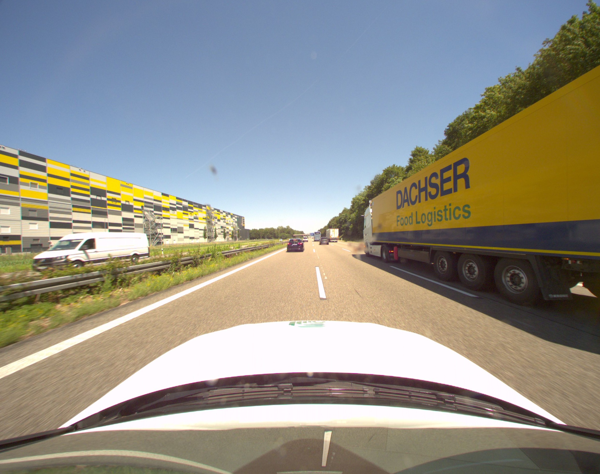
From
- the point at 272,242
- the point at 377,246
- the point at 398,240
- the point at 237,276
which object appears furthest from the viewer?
the point at 272,242

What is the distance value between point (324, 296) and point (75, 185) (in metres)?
106

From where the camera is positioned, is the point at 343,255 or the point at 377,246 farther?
the point at 343,255

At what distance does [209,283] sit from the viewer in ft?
25.0

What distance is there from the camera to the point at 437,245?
7575 mm

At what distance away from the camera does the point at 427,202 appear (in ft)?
26.8

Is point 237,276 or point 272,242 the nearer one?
point 237,276

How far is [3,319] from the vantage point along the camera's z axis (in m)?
4.11

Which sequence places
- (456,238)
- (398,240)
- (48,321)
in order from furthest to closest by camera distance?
(398,240), (456,238), (48,321)

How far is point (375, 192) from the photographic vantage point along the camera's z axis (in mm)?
58582

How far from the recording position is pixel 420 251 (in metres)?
8.83

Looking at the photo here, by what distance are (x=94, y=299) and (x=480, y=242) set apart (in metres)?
10.2

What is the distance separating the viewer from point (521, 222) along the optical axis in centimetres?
460

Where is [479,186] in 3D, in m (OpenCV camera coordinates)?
(4.44, -1.22, 5.69)

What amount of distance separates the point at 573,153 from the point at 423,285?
417 centimetres

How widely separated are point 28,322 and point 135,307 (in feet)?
4.95

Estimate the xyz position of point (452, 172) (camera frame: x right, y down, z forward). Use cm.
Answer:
(440, -184, 668)

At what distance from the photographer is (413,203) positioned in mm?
9296

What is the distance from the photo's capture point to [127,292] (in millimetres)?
6309

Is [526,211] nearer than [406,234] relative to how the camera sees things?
Yes

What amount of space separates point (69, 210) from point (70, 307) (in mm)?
99181

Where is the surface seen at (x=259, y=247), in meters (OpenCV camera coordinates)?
(-5.25, 1.32, 26.44)

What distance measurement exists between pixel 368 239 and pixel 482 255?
417 inches
